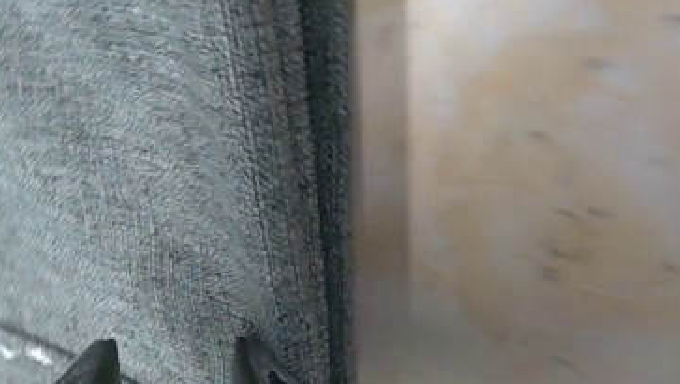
When the spot at pixel <167, 25> and the spot at pixel <141, 221> are compared by camera distance, the farther is the spot at pixel <141, 221>.
The segment joining the spot at pixel <261, 47> and the spot at pixel <141, 221> has a length of 5 centimetres.
Measured point to point, the spot at pixel <29, 111> and the spot at pixel <68, 75> are 2 centimetres apart.
The camera sees the spot at pixel <519, 23> at a depth of 10 centimetres.
